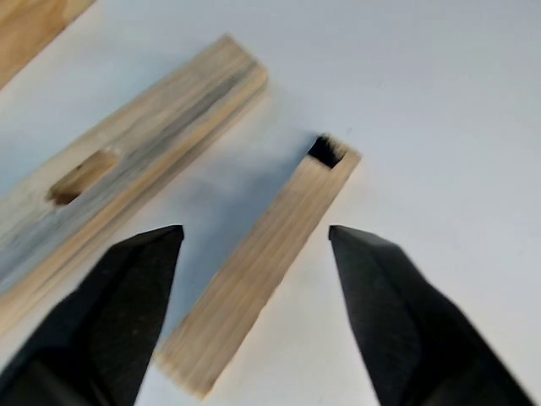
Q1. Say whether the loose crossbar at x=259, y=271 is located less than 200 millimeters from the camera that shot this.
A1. yes

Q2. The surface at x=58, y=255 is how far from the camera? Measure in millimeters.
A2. 111

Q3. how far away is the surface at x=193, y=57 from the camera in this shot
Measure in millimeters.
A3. 170

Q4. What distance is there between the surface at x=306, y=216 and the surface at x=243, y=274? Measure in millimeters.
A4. 42

